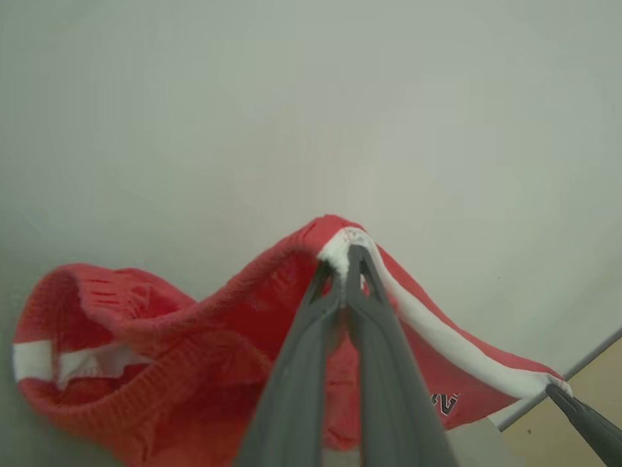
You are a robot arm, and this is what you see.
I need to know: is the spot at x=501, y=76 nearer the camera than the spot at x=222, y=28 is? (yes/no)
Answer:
No.
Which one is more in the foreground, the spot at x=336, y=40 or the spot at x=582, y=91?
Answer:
The spot at x=336, y=40.
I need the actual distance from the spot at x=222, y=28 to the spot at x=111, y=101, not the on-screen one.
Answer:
Around 11.4 cm.
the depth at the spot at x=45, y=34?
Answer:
Around 25.0 cm.
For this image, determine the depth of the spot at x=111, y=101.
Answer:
Around 28.1 cm.
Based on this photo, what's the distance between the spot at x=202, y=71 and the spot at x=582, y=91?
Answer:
Around 48.9 cm.
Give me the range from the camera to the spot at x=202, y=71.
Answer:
Around 29.0 cm.
